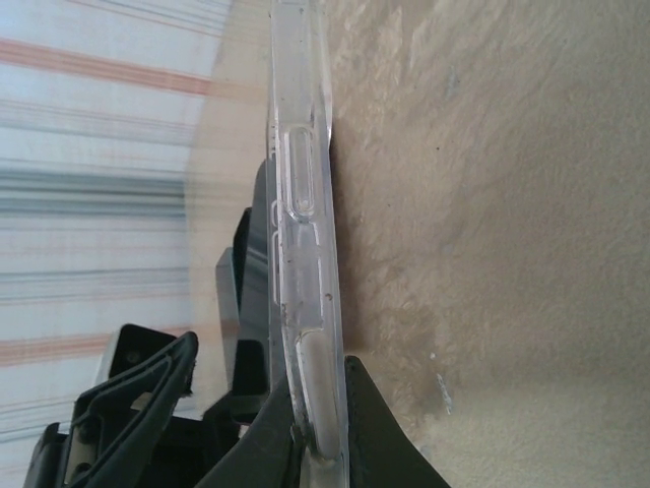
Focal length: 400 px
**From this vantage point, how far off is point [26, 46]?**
Around 41.1 cm

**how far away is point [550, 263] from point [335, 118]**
Around 12.9 cm

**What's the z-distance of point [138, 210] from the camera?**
Around 71.6 cm

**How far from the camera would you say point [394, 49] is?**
Around 15.3 cm

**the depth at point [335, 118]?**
Around 19.6 cm

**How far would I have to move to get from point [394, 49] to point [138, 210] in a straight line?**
Around 66.8 cm

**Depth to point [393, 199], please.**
Around 15.4 cm

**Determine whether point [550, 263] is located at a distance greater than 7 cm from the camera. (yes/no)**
Yes

